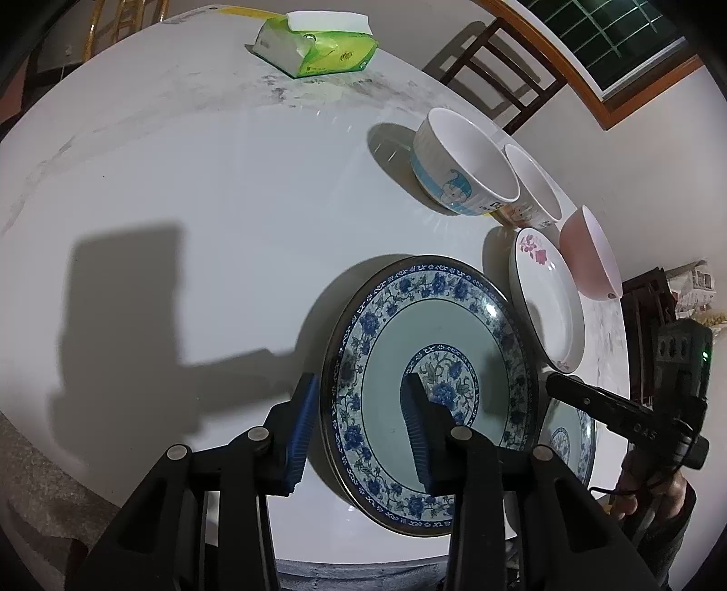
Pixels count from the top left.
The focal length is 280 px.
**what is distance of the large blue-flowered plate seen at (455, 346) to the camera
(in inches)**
around 7.8 inches

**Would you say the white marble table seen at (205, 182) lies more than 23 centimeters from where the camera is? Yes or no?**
no

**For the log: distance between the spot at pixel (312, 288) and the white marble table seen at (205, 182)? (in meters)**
around 0.109 meters

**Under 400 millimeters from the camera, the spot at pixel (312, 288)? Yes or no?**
yes

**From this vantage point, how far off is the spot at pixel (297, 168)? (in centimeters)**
around 19.3 centimeters

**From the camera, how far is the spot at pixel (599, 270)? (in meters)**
around 0.263 meters

